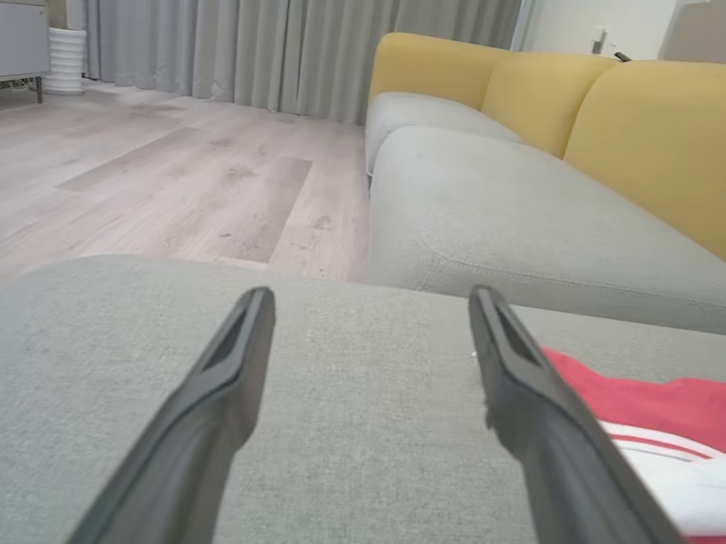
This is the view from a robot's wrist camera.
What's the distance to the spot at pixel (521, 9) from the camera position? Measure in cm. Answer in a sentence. The spot at pixel (521, 9) lies at roughly 331.6 centimetres from the camera.
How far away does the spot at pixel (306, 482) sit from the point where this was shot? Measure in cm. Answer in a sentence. The depth of the spot at pixel (306, 482) is 22.5 centimetres.
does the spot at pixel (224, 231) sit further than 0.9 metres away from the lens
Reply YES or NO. YES.
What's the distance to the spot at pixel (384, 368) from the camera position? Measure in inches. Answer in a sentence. In camera coordinates, the spot at pixel (384, 368) has a depth of 12.4 inches.
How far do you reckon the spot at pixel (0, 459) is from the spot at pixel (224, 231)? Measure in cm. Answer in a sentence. The spot at pixel (0, 459) and the spot at pixel (224, 231) are 123.0 centimetres apart.
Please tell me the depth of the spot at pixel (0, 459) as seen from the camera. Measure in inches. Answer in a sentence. The camera sees the spot at pixel (0, 459) at a depth of 8.6 inches.
